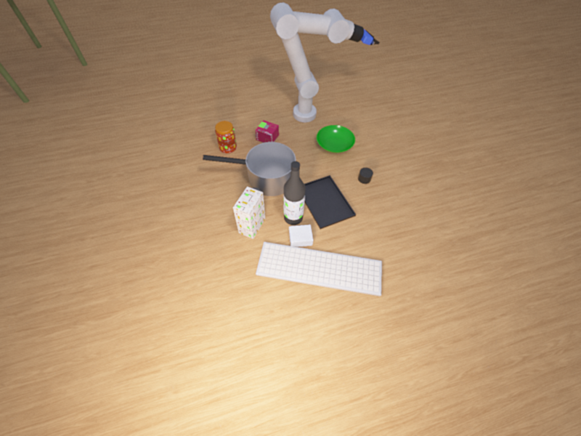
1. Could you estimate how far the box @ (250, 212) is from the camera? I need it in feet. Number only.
3.5
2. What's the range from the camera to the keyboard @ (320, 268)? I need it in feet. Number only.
3.7
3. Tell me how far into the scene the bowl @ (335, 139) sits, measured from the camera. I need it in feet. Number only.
5.0
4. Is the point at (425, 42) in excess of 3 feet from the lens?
Yes
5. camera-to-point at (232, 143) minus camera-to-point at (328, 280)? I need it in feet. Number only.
1.0
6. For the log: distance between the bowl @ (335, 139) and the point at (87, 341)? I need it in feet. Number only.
4.1
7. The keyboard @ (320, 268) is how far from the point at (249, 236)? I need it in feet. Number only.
1.0
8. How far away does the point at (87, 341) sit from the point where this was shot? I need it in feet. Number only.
3.3
